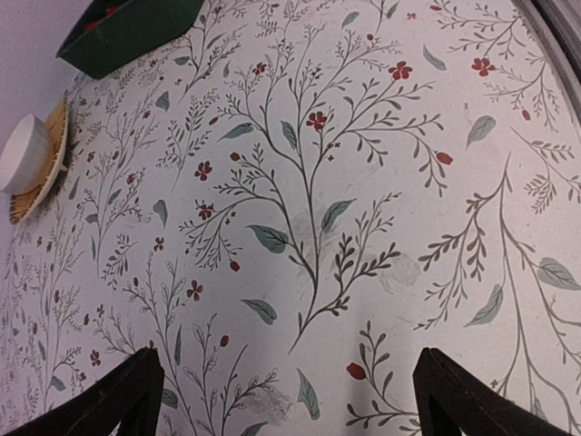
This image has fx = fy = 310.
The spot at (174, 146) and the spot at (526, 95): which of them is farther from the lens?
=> Between the spot at (174, 146) and the spot at (526, 95), the object deeper in the scene is the spot at (174, 146).
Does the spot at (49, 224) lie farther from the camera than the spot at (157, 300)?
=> Yes
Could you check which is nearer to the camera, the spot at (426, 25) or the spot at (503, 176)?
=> From the camera's viewpoint, the closer of the spot at (426, 25) and the spot at (503, 176) is the spot at (503, 176).
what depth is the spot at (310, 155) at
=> Relative to the camera, the spot at (310, 155) sits at a depth of 205 millimeters.
